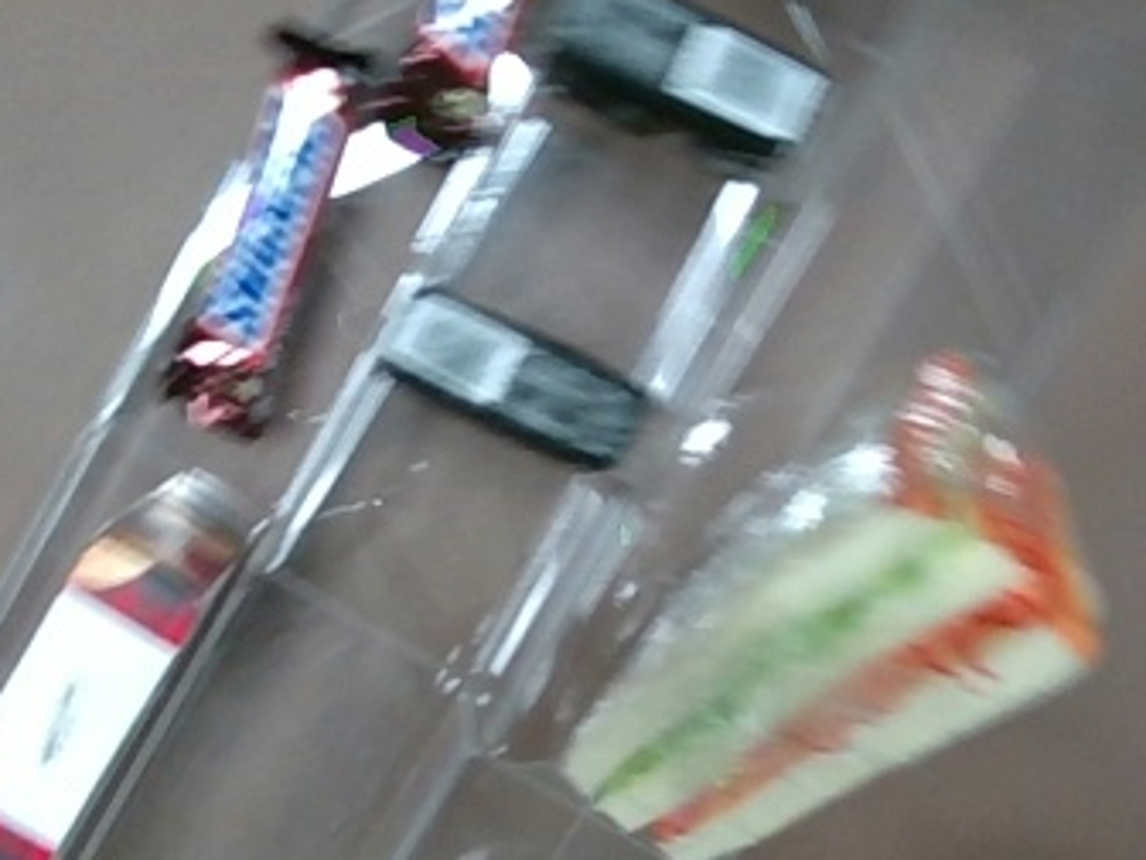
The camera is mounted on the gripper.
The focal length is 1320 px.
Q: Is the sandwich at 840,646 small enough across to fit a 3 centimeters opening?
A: nope
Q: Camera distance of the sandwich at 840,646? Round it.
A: 27 centimeters
